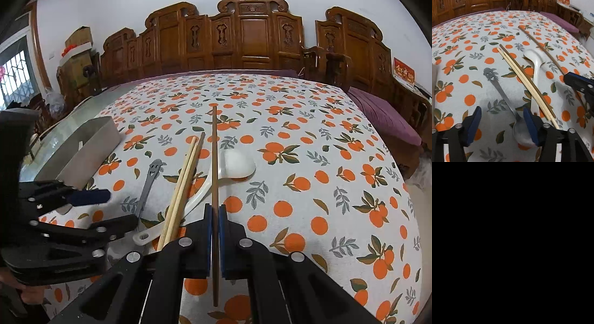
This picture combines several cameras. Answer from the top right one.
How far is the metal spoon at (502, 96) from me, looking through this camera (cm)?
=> about 15.0 centimeters
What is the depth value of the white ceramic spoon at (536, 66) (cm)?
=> about 17.7 centimeters
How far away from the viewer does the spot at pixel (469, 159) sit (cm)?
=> about 8.6 centimeters
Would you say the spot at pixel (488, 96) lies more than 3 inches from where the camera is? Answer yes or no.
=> yes
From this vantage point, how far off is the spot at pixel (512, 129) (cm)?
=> about 12.3 centimeters
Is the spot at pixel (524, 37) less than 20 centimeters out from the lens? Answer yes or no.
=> no
